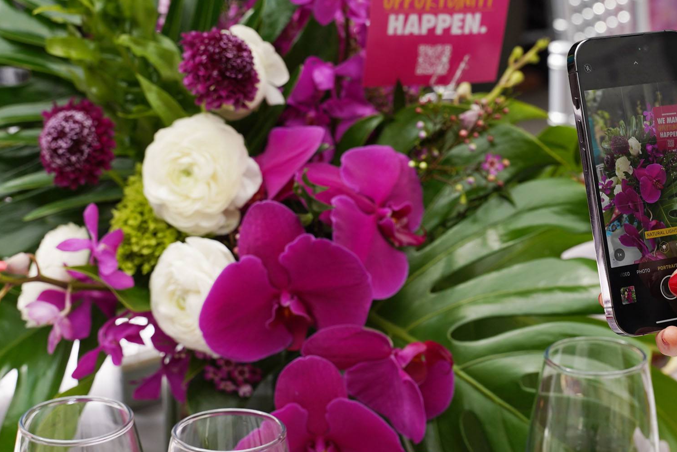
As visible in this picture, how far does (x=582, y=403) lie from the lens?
2.65 feet

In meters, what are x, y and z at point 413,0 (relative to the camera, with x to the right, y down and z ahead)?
(0.06, -0.19, 1.00)

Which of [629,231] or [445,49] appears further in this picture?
[445,49]

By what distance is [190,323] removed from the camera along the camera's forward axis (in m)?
0.89

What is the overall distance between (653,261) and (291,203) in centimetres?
30

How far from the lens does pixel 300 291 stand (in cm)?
89

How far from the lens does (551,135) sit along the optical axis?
42.5 inches

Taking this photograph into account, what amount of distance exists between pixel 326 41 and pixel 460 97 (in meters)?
0.13

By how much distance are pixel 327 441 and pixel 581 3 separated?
161 centimetres

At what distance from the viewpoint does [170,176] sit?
91 centimetres

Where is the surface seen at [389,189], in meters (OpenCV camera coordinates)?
(0.04, -0.03, 0.91)

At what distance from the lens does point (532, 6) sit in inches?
211

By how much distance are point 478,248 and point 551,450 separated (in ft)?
0.76

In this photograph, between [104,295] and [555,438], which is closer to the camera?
[555,438]

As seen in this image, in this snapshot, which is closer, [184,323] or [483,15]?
[184,323]

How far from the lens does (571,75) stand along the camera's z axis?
0.83m

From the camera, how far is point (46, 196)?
1.05 meters

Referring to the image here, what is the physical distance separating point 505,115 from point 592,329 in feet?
0.66

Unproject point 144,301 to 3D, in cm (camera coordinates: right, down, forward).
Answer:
(-15, 6, 94)

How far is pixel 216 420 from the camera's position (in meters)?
0.76

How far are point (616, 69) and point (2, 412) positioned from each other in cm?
63
